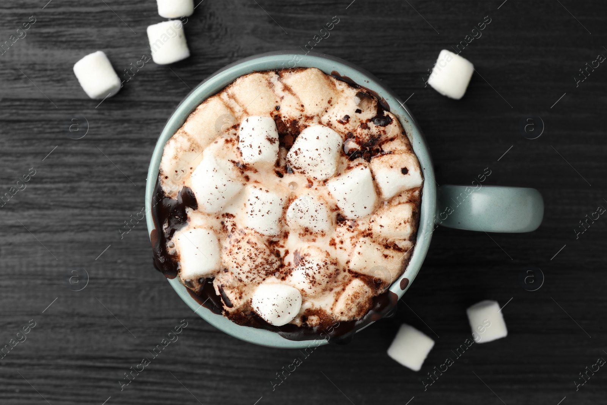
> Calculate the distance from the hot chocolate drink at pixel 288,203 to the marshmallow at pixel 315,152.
~1.9 cm
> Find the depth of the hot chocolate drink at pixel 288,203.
~18.8 cm
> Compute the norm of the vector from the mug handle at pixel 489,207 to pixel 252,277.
~7.8 cm
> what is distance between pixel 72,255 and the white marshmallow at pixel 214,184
~11.0 cm
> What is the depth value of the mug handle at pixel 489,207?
~18.5 cm
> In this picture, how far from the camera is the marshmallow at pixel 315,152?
~18.1 cm
